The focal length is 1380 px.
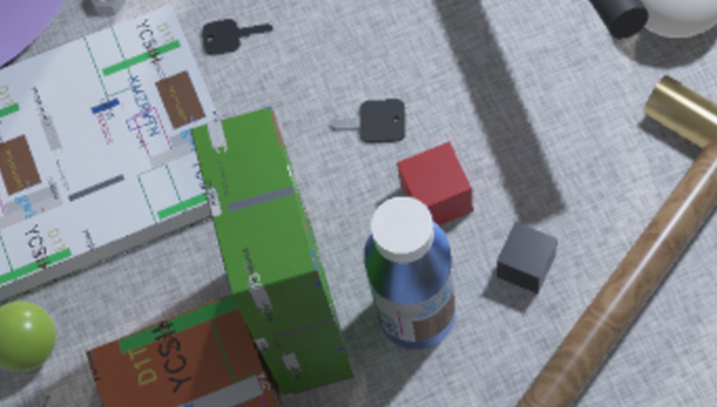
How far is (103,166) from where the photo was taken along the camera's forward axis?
2.713ft

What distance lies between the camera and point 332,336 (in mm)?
712

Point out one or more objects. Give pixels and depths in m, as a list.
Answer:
- book (45, 166): 0.831 m
- key (378, 120): 0.842 m
- bottle (409, 273): 0.692 m
- block (437, 183): 0.789 m

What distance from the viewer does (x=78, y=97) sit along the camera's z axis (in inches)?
33.37

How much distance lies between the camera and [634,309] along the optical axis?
2.496ft

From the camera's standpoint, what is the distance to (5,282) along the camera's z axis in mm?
803

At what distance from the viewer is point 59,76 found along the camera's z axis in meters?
0.85

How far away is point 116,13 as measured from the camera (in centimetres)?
89.4

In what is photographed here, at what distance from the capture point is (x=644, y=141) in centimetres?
82.3
